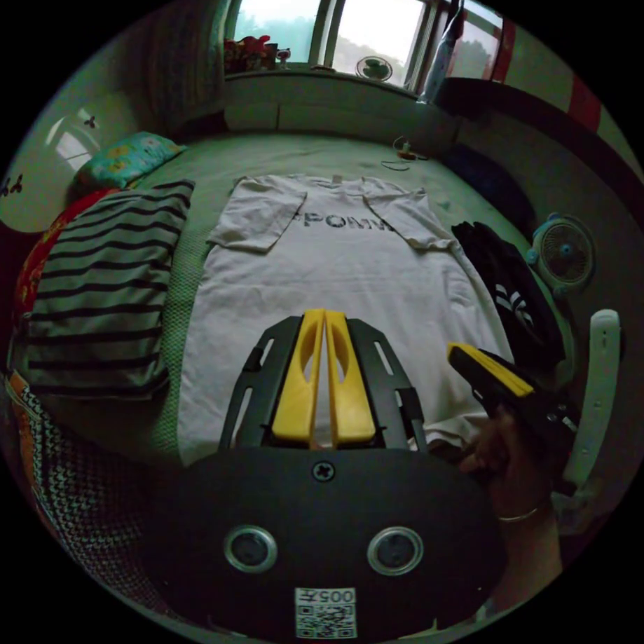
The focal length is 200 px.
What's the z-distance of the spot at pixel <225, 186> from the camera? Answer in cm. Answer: around 55.4 centimetres
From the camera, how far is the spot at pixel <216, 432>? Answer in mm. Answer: around 259 millimetres
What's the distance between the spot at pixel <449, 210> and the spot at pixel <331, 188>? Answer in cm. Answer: around 52.7 centimetres
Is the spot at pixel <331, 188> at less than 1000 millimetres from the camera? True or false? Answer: true
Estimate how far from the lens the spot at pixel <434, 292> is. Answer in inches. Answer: around 15.9 inches
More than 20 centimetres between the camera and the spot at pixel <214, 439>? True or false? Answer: true
